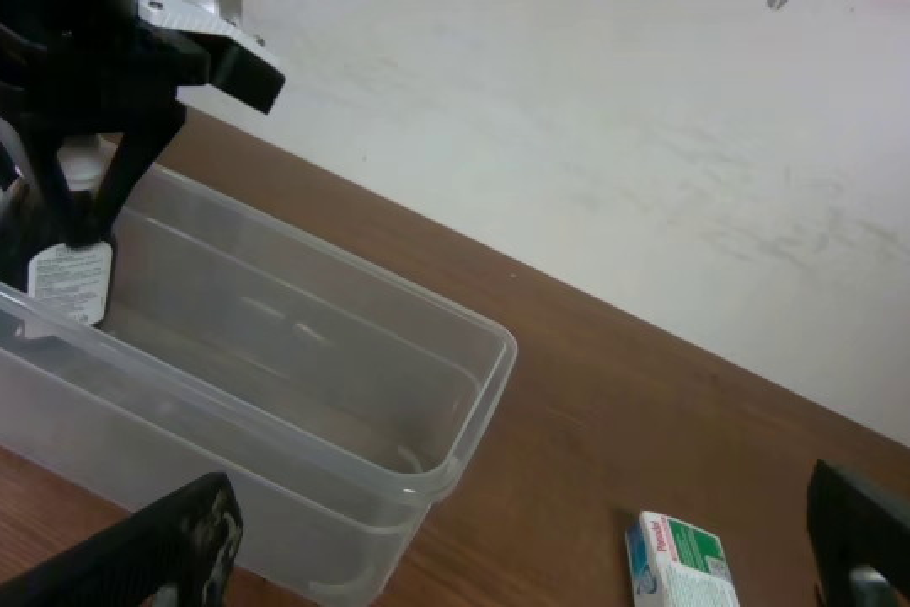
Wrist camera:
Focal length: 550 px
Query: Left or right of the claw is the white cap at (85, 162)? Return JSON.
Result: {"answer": "left"}
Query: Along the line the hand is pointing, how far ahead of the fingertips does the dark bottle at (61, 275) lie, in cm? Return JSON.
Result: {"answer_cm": 16.1}
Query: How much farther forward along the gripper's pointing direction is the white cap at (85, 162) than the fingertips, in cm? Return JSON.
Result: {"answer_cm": 16.8}
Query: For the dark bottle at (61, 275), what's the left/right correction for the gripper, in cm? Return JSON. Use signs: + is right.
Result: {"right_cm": -20.6}
